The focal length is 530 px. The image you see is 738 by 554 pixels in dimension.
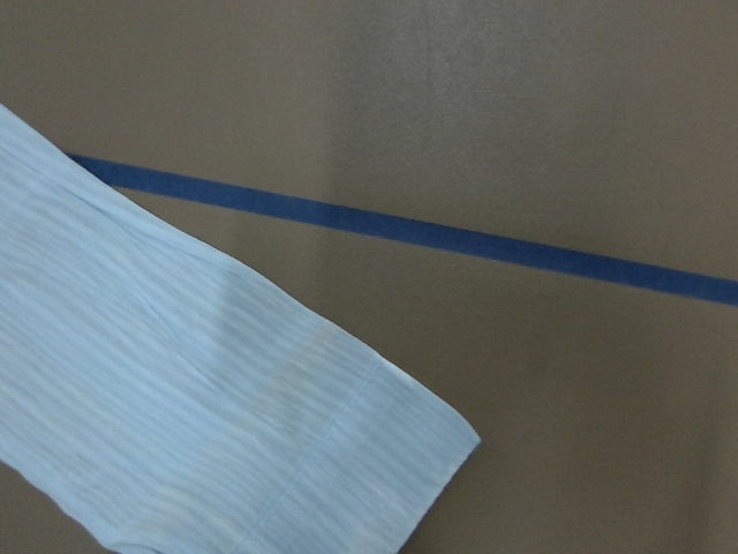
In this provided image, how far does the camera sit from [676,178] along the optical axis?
21.6cm

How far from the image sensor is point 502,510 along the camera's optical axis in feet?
0.68

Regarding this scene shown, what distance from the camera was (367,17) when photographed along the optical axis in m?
0.22

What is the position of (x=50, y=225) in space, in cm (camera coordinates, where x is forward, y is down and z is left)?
(21.6, -2.0, 13.0)

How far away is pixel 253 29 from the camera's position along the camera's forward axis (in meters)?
0.22

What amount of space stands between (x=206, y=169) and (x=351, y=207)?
0.06 meters

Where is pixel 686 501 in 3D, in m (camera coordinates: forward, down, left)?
(0.207, 0.088, -0.123)

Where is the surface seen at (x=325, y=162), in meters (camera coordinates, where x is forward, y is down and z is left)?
(0.219, -0.047, 0.018)

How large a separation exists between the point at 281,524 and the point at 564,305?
14.1 cm

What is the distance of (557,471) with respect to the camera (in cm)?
20.9

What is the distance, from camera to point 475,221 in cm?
21.6

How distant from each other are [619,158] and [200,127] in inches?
6.81

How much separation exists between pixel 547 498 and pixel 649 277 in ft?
0.32

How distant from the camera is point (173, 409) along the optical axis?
0.696 ft

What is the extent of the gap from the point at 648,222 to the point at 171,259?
194 mm

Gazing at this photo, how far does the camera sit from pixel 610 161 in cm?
21.7

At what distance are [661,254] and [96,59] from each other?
24.7 centimetres

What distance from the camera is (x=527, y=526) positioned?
0.681 feet
